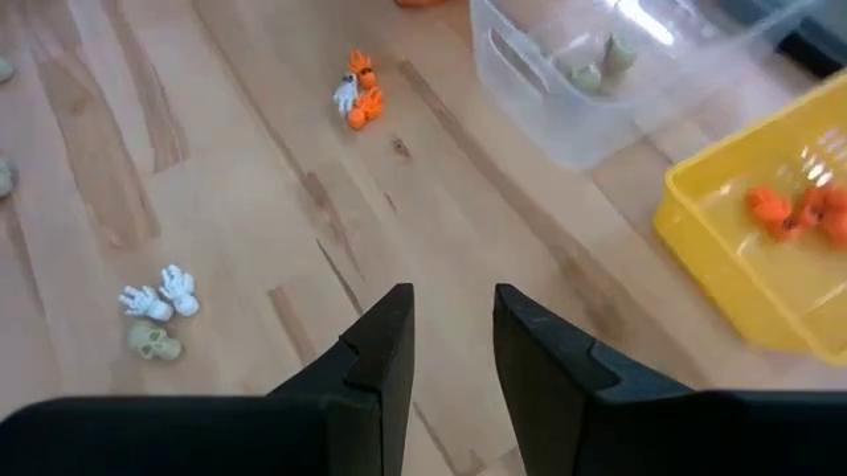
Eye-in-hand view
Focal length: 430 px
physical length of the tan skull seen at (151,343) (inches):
1.2
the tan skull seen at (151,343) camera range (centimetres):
25.2
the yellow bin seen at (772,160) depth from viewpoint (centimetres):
27.3
